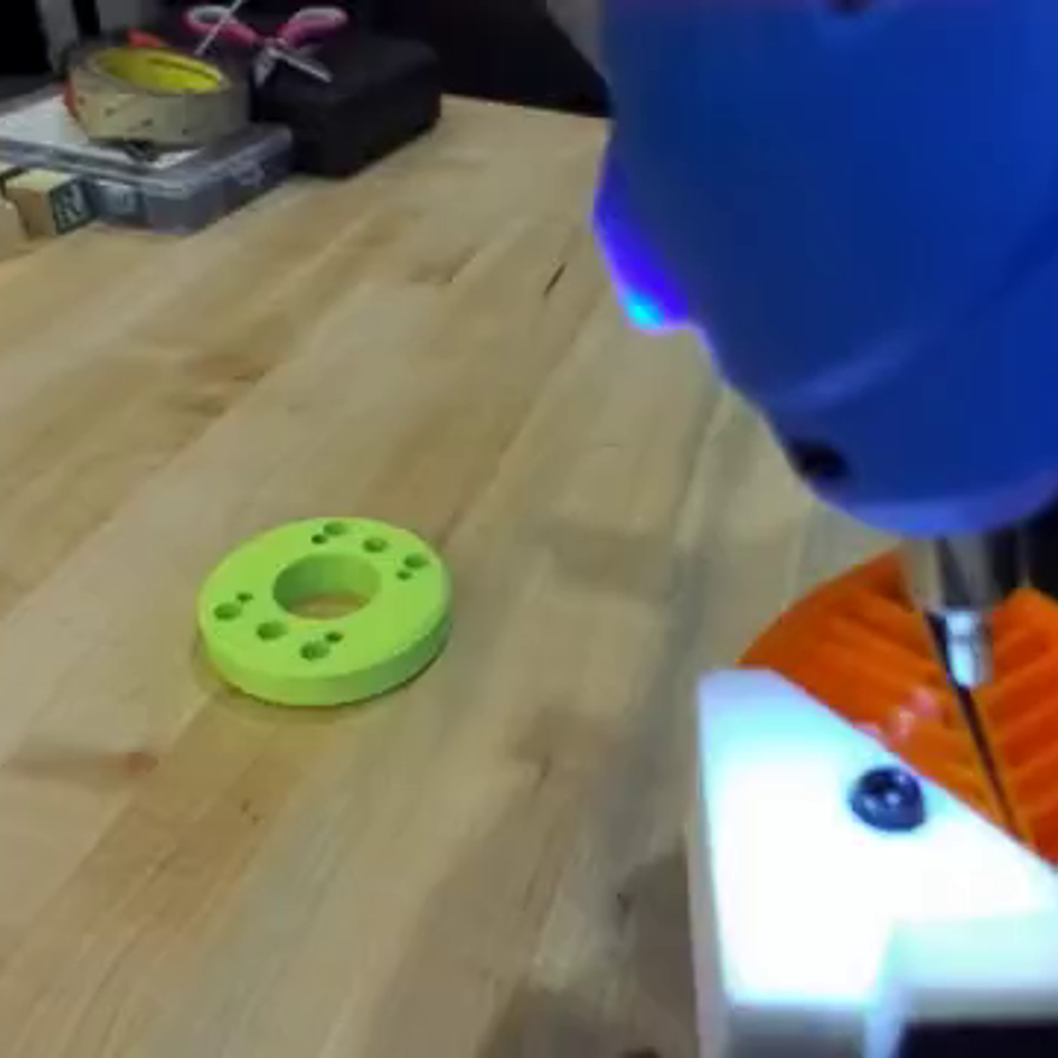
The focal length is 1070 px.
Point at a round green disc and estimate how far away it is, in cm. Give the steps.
Position in the image: (327, 598)
Opposite edges: (201, 611), (448, 611)
Apparent span = 448 - 201 = 247 px
Actual span ≈ 8.5 cm
Distance from the camera = focal length · actual span / apparent span = 1070 · 8.5 / 247 = 36.8 cm
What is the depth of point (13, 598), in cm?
39.9
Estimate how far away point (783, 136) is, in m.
0.073
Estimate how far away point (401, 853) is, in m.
0.325
